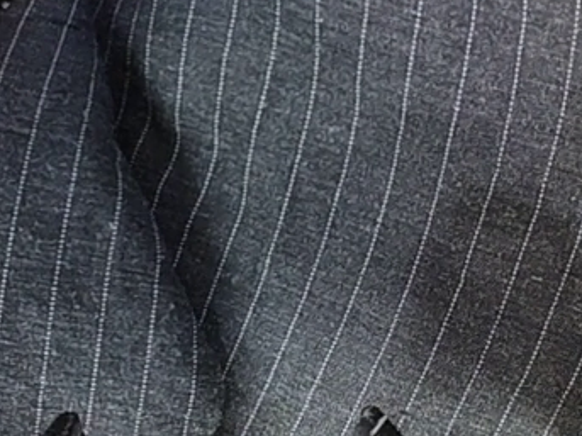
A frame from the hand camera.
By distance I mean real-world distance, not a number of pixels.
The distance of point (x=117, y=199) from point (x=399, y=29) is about 7.7cm.
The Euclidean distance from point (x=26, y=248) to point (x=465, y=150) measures 10.0cm.
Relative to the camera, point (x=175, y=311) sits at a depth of 13.9cm.
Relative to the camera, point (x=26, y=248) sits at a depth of 12.1cm.
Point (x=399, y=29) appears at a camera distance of 11.6cm.
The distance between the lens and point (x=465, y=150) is 12.2cm.
